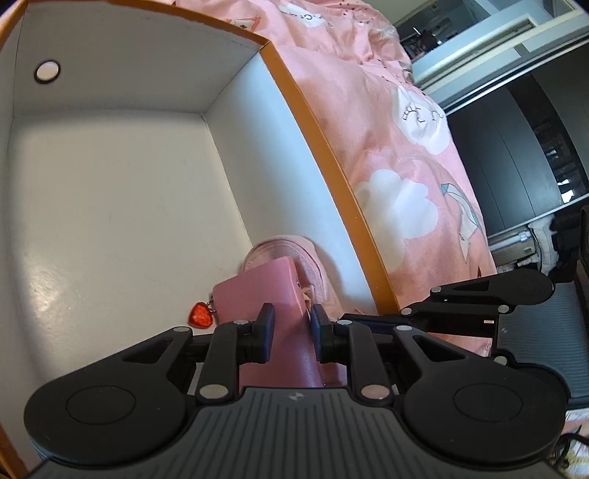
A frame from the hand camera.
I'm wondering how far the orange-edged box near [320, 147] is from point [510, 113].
1890 millimeters
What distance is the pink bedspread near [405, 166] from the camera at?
321 millimeters
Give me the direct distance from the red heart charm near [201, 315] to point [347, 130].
237 millimeters
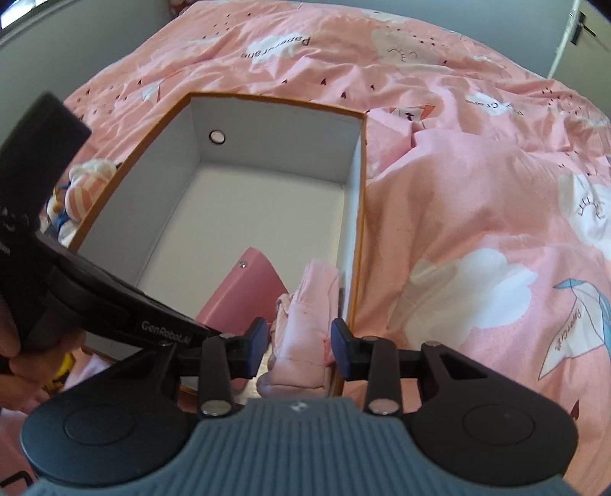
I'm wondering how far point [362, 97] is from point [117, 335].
511 millimeters
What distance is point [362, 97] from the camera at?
448 millimeters
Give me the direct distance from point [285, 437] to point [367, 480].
18 millimeters
